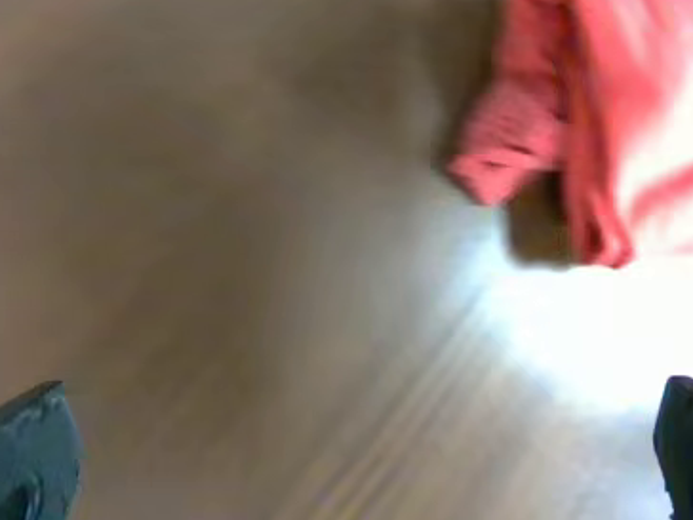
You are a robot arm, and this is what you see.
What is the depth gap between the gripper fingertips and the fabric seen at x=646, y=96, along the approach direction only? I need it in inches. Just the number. 10.5
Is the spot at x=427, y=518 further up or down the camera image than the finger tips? down
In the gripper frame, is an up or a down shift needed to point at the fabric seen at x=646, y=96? down
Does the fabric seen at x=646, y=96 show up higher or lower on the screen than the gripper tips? higher
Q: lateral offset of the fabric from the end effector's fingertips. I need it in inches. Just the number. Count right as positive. 6.1
